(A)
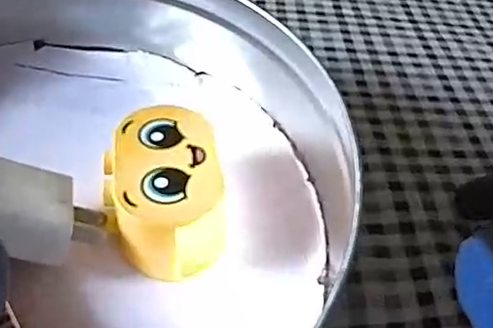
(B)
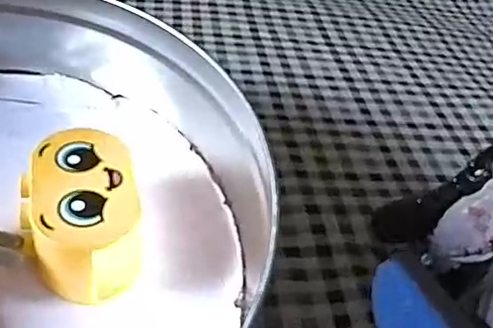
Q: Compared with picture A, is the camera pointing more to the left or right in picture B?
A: right
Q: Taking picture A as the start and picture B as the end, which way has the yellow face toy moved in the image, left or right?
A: left
